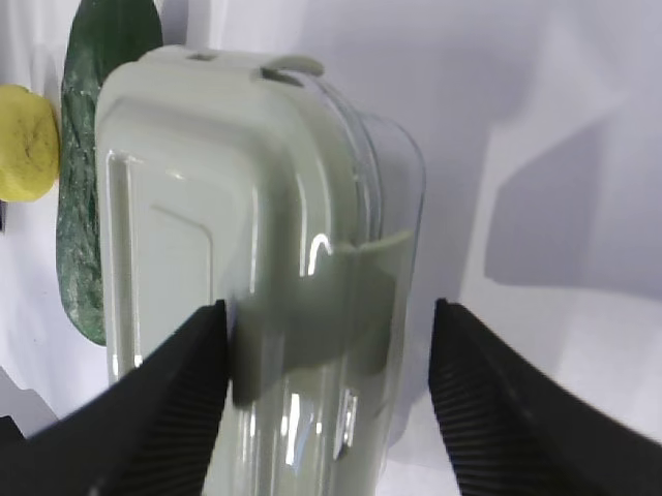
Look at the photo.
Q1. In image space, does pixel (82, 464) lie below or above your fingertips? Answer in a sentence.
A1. In the camera image, pixel (82, 464) is below the fingertips.

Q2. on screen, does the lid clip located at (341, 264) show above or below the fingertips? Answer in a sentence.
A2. The lid clip located at (341, 264) appears above the fingertips in the shot.

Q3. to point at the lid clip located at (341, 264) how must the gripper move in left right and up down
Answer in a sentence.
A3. Adjust 0.1 in right and 1.0 in up.

